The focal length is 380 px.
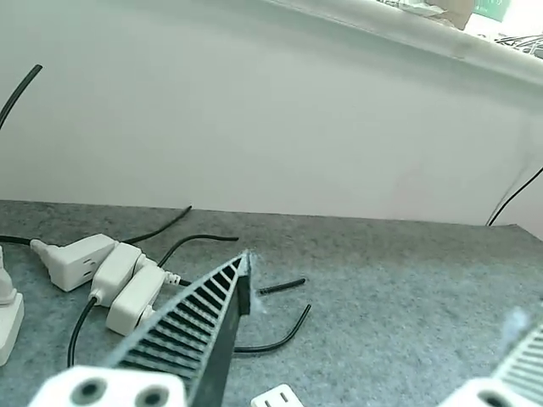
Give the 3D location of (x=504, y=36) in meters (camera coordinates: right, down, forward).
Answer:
(0.360, -0.259, 0.591)

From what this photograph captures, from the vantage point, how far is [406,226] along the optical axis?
2.139ft

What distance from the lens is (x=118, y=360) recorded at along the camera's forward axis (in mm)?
81

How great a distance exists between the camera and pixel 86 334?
1.071 ft

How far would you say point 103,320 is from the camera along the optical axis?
0.343 m

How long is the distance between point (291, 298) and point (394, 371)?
0.129m

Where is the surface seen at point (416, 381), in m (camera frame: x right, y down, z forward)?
(0.143, 0.175, 0.382)

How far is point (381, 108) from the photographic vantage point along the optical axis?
1.906 feet

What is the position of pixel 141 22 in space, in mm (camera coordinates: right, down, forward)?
(-144, -201, 426)

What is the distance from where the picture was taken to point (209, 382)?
88 millimetres

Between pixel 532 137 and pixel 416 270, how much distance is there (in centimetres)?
38.9

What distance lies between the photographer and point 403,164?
65.6 cm

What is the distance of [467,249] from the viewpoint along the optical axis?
2.084 ft

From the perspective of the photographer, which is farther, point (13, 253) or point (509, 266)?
point (509, 266)

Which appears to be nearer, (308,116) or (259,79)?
(259,79)

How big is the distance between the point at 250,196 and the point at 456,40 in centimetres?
36.1

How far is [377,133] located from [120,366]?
1.901 feet

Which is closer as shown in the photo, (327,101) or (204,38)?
(204,38)

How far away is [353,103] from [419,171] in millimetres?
202

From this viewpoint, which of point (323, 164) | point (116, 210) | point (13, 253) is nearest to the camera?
point (13, 253)

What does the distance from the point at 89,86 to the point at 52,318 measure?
262 millimetres

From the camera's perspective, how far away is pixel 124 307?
1.067ft

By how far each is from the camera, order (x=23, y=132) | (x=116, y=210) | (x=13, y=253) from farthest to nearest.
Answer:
(x=116, y=210) > (x=23, y=132) > (x=13, y=253)
